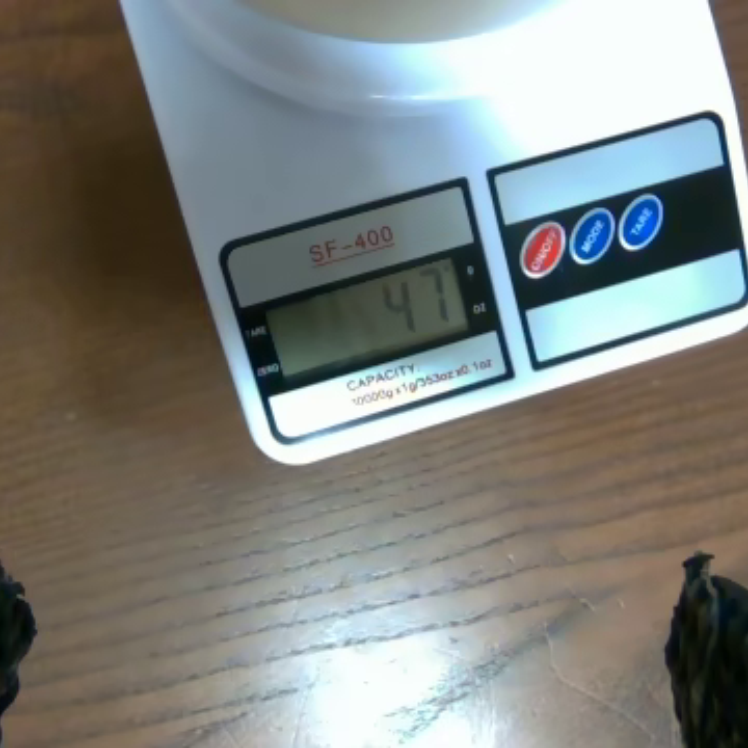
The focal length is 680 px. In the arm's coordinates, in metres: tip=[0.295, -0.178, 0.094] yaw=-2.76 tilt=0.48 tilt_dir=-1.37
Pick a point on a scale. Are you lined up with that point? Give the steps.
Scale: at (466, 198)
Where the gripper would land: (316, 499)
Offset right in the image ≈ 0.037 m
Offset up in the image ≈ 0.081 m
Image right, in the arm's axes = (cos(yaw), sin(yaw)) = (cos(-2.76), sin(-2.76)) = (-0.928, -0.372)
Image up, in the arm's axes = (-sin(yaw), cos(yaw)) = (0.372, -0.928)
Move = offset right * image right + offset up * image up = 0.037 * (-0.928, -0.372) + 0.081 * (0.372, -0.928) = (-0.004, -0.089) m
Target = tip + move = (0.295, -0.178) + (-0.004, -0.089) = (0.291, -0.267) m
Length of the move = sqrt((-0.004)^2 + (-0.089)^2) = 0.089 m
Lined up (within 0.02 m)? 0.089 >= 0.02, so no
